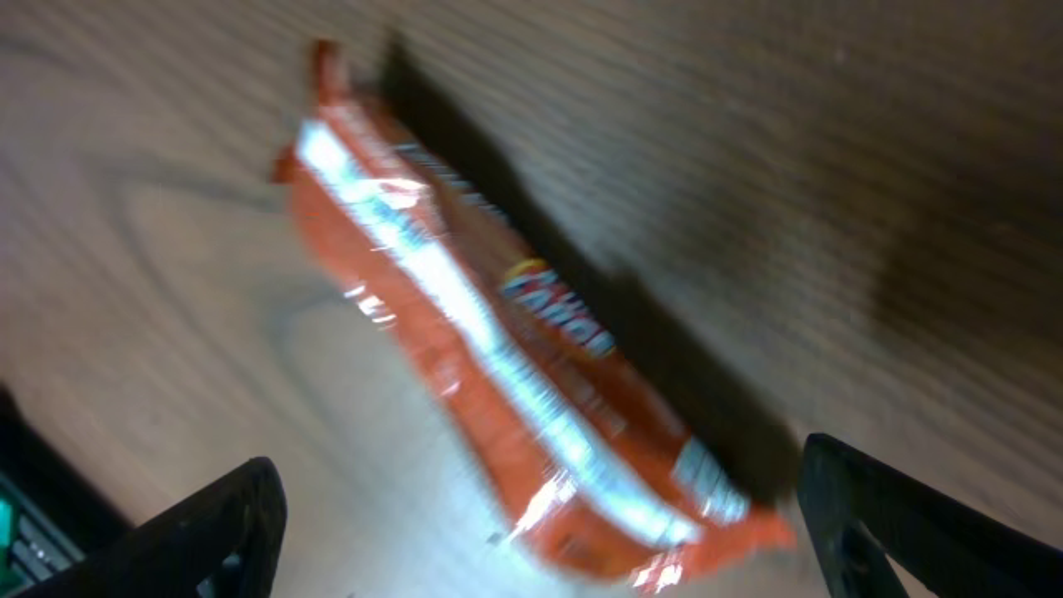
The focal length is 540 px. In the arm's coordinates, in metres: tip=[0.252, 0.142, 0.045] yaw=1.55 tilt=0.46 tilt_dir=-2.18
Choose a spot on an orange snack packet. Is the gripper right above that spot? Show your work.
Orange snack packet: pixel (625, 507)
Where the gripper would land: (574, 432)
Gap right in the image: about 0.011 m
Gap up in the image: about -0.017 m
Image right, in the arm's axes = (cos(yaw), sin(yaw)) = (cos(1.55), sin(1.55)) = (0.021, 1.000)
Image up, in the arm's axes = (-sin(yaw), cos(yaw)) = (-1.000, 0.021)
Move = gap right * image right + gap up * image up = 0.011 * (0.021, 1.000) + (-0.017) * (-1.000, 0.021) = (0.017, 0.011) m
Goal = tip + move = (0.252, 0.142) + (0.017, 0.011) = (0.269, 0.153) m
Distance to move = sqrt(0.017^2 + 0.011^2) = 0.02025 m
Lined up (within 0.02 m)? 0.02025 >= 0.02, so no
